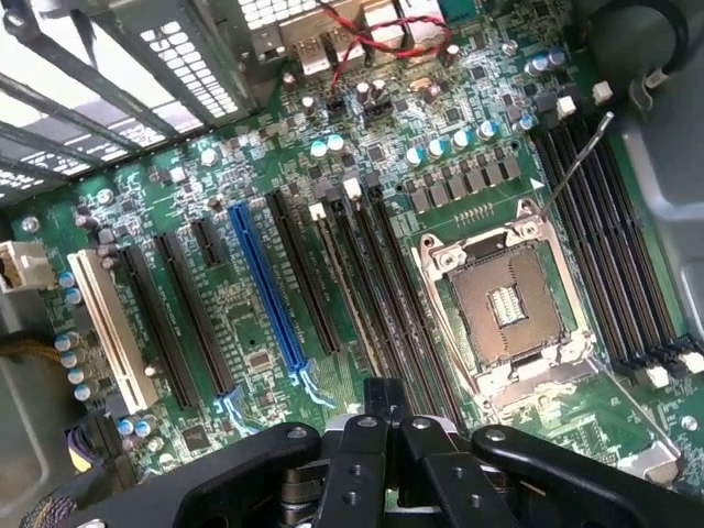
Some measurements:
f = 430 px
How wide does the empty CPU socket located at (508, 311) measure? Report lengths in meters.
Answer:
~0.049 meters
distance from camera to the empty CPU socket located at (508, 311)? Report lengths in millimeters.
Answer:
~234 millimeters
